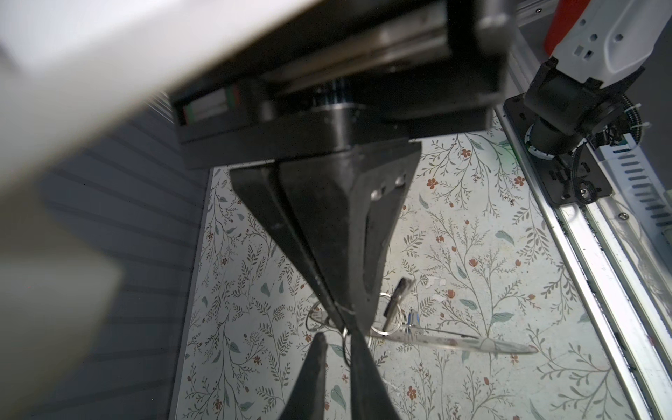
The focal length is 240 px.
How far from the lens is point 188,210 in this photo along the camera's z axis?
63.9cm

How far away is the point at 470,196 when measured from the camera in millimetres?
397

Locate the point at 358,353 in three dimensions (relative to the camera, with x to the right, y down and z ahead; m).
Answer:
(0.007, 0.045, 0.079)

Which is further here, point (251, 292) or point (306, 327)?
point (251, 292)

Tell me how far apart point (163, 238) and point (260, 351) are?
349 mm

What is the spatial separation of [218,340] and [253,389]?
0.125 m

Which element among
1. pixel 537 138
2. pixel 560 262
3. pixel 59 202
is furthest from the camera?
pixel 59 202

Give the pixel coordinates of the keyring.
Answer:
[385,333]

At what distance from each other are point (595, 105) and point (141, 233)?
0.777 metres

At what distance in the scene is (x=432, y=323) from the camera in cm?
35.7

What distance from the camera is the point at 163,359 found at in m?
0.512

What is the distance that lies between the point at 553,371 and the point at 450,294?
135 millimetres

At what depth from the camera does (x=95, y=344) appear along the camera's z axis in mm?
417

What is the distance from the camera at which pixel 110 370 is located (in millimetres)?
429

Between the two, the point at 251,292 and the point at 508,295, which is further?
the point at 251,292

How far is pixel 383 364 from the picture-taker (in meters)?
0.364

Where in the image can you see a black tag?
(398, 298)

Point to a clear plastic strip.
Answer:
(454, 340)

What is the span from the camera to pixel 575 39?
0.238 meters

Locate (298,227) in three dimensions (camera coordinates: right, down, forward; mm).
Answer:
(-12, 5, 74)
